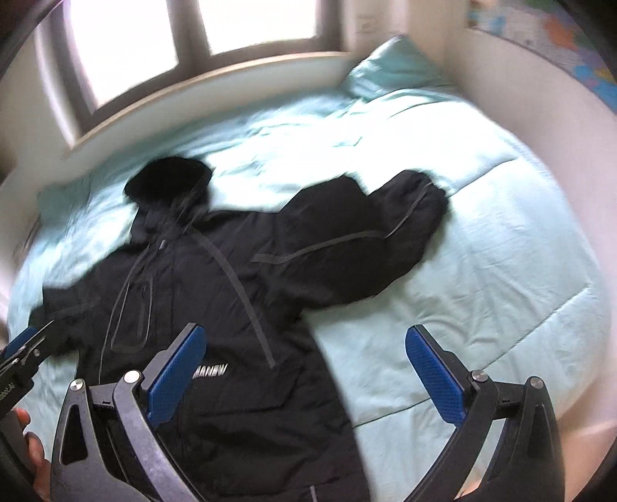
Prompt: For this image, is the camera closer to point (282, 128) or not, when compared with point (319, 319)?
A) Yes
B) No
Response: B) No

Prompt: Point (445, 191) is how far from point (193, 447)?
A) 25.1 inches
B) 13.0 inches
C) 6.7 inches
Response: A) 25.1 inches

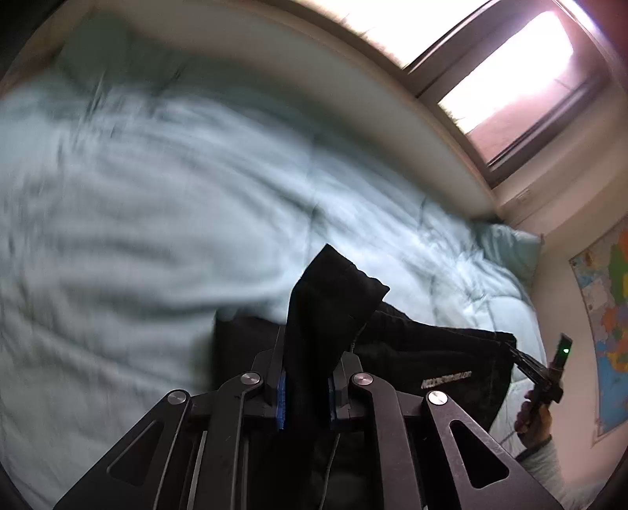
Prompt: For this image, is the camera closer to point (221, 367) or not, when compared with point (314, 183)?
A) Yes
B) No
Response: A) Yes

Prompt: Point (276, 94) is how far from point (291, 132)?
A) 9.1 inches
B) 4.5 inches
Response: B) 4.5 inches

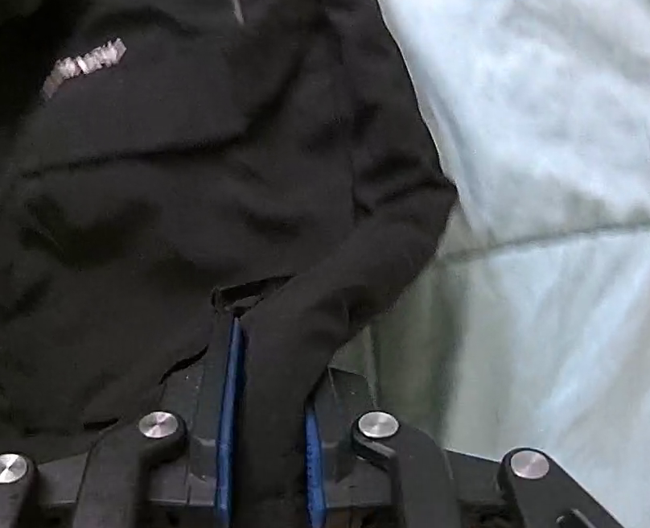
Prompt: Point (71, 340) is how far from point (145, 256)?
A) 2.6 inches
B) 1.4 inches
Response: A) 2.6 inches

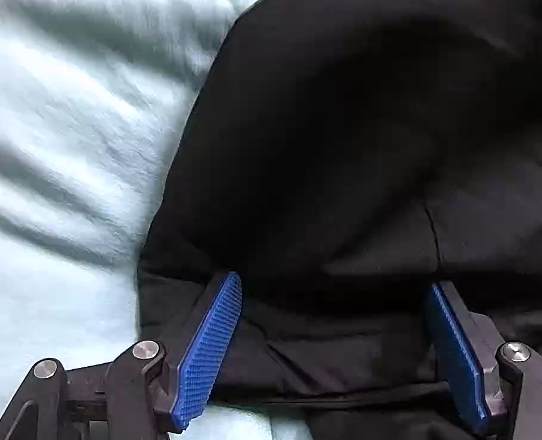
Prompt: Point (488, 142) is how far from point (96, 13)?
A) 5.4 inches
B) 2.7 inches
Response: A) 5.4 inches

